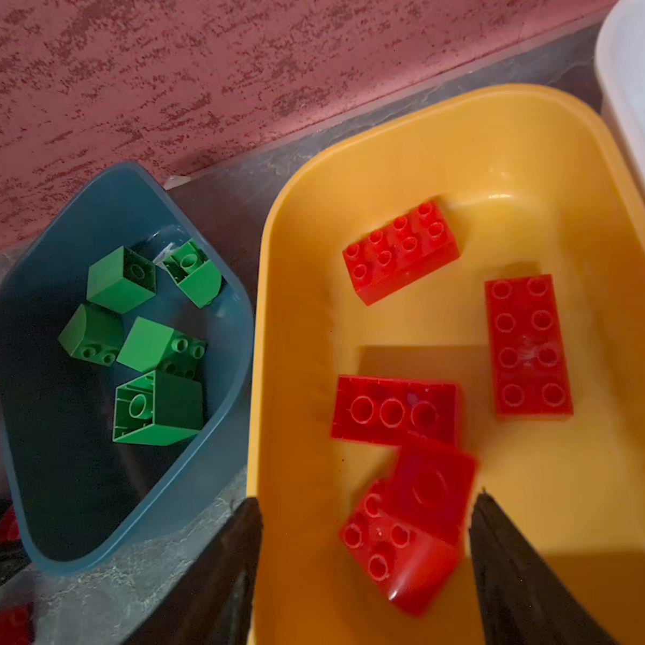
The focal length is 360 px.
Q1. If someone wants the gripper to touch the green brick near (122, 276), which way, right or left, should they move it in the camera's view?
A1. left

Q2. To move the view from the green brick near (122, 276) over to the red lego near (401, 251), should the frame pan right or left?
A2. right

